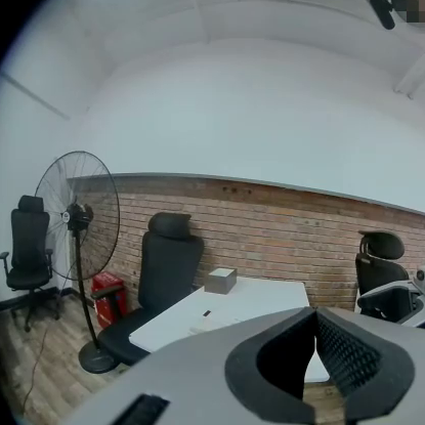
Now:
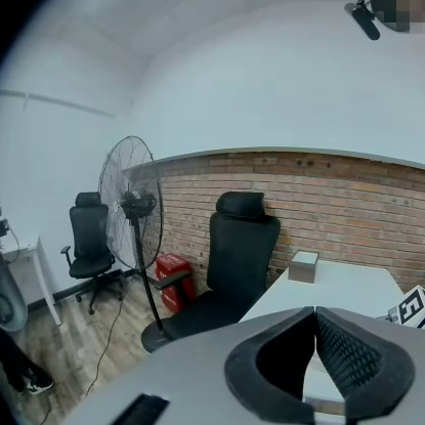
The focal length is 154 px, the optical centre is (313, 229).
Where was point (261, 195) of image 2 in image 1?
[188, 216]
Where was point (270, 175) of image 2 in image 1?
[199, 199]
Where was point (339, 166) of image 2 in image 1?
[259, 193]
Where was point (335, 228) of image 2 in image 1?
[254, 248]
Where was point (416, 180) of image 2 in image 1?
[326, 204]
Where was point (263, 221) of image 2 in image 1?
[189, 241]
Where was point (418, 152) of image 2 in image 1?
[324, 181]
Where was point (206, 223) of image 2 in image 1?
[139, 242]
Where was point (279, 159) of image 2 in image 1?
[207, 185]
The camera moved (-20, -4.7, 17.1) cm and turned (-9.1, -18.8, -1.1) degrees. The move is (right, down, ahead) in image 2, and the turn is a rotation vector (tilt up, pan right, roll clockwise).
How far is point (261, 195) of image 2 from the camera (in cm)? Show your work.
Match in image 1: (188, 216)
Lens distortion: too large to triangulate
Estimated depth ≈ 92.2 cm
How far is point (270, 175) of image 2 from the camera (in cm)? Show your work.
Match in image 1: (199, 199)
Lens distortion: too large to triangulate
Estimated depth ≈ 100.7 cm
